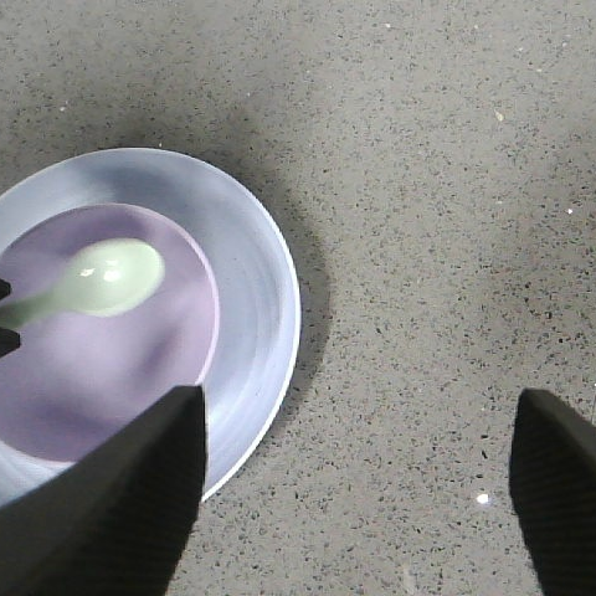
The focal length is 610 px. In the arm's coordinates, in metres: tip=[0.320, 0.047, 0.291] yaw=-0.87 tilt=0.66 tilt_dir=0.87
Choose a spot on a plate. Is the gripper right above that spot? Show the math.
Plate: at (241, 241)
Where the gripper would land: (407, 447)
Error right in the picture ~ -0.098 m
Error up in the picture ~ 0.119 m
Picture right, in the arm's axes = (cos(yaw), sin(yaw)) = (cos(-0.87), sin(-0.87)) = (0.645, -0.764)
Picture up, in the arm's axes = (-sin(yaw), cos(yaw)) = (0.764, 0.645)
Move = error right * picture right + error up * picture up = -0.098 * (0.645, -0.764) + 0.119 * (0.764, 0.645) = (0.028, 0.152) m
Target = tip + move = (0.320, 0.047) + (0.028, 0.152) = (0.348, 0.199) m
Distance to move = sqrt(0.028**2 + 0.152**2) = 0.155 m
Lined up (within 0.02 m)? 0.155 >= 0.02, so no
